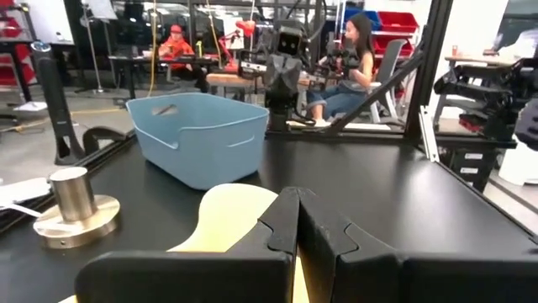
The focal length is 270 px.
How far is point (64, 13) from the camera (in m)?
3.719
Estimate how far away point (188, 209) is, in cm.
43.6
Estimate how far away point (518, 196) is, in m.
2.129
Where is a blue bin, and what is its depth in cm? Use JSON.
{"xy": [200, 130], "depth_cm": 42.6}
